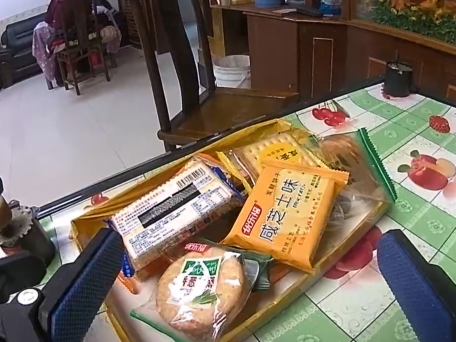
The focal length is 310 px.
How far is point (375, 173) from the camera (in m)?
0.26
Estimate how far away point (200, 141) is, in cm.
44.1
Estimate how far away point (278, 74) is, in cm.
166.9
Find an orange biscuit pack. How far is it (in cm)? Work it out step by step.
Pixel: (283, 215)
Edges: (249, 194), (326, 223)
Span in pixels = sqrt((326 - 249)^2 + (223 - 194)^2) = 82 px
Actual span ≈ 6.8 cm
Distance from the camera = focal length * actual span / span in pixels = 310 * 6.8 / 82 = 25.7 cm
